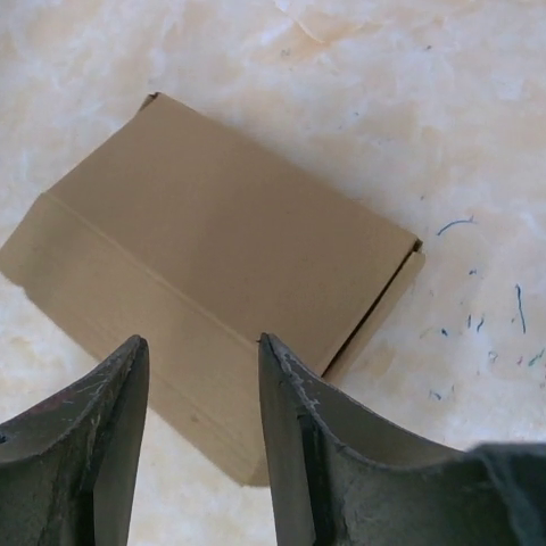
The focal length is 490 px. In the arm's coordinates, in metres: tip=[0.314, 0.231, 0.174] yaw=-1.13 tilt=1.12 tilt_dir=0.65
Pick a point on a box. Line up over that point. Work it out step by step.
Box: at (190, 247)
Going straight down, the gripper lands at: (308, 361)
Offset right in the image ≈ -0.043 m
Offset up in the image ≈ 0.054 m
Image right, in the arm's axes = (cos(yaw), sin(yaw)) = (cos(-1.13), sin(-1.13)) = (0.427, -0.904)
Image up, in the arm's axes = (-sin(yaw), cos(yaw)) = (0.904, 0.427)
Move = offset right * image right + offset up * image up = -0.043 * (0.427, -0.904) + 0.054 * (0.904, 0.427) = (0.030, 0.062) m
Target = tip + move = (0.314, 0.231) + (0.030, 0.062) = (0.344, 0.293) m
Distance to move = sqrt(0.030^2 + 0.062^2) = 0.069 m
Already lined up (within 0.02 m)? 0.069 >= 0.02, so no
